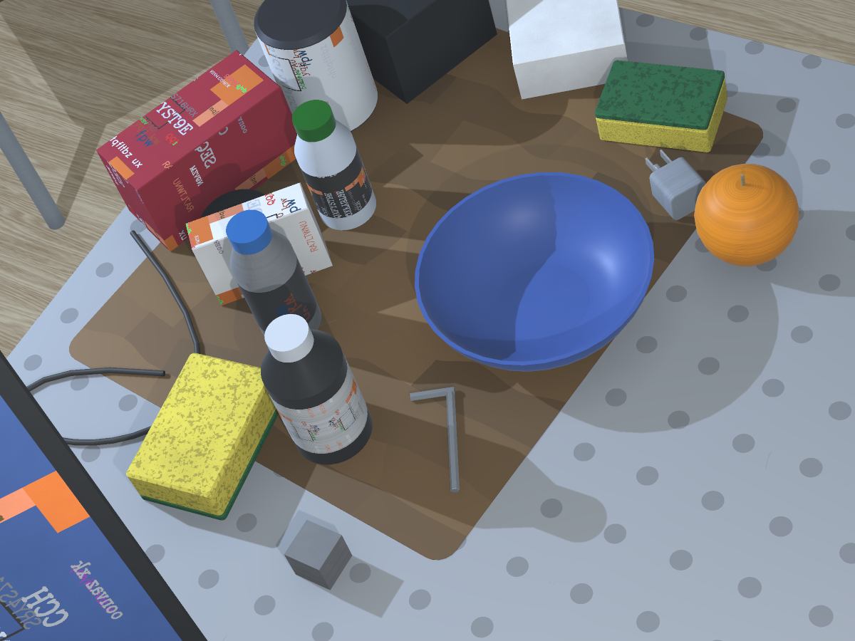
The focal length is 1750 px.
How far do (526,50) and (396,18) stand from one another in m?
0.104

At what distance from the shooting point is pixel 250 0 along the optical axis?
2.970 meters

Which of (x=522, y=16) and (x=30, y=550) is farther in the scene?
(x=522, y=16)

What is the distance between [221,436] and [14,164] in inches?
60.04

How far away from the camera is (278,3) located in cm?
135.2

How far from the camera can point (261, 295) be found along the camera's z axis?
1243mm

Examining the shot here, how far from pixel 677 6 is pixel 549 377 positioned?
5.373ft

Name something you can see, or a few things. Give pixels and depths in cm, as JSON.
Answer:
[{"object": "bottle", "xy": [314, 391], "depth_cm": 115.6}]

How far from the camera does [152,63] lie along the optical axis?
2.930m

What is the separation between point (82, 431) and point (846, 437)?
0.548 m

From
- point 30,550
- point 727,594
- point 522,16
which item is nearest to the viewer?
point 30,550

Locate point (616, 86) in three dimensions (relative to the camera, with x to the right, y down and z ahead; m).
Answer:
(0.144, -0.178, 1.332)

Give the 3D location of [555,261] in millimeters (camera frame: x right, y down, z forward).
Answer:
(94, -43, 1281)

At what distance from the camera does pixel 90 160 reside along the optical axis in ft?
9.269

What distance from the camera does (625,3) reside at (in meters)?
2.774

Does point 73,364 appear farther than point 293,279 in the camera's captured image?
Yes

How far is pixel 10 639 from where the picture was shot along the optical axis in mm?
829

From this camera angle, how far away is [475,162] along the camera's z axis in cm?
136.0
